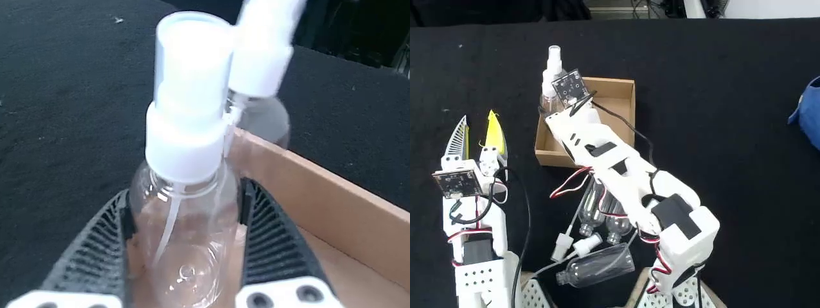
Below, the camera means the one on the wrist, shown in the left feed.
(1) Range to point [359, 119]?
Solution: about 25.1 centimeters
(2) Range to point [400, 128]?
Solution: about 24.5 centimeters
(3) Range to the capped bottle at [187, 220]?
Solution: about 10.2 centimeters
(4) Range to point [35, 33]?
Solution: about 33.2 centimeters
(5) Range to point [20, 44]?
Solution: about 31.9 centimeters
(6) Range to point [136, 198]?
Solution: about 10.8 centimeters
